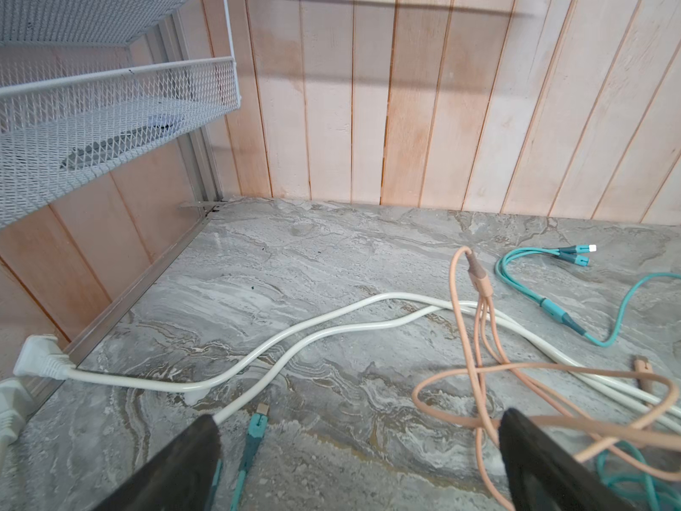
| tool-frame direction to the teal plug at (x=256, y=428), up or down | down |
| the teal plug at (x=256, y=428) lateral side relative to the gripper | left |
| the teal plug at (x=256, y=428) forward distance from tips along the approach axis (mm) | 64 |
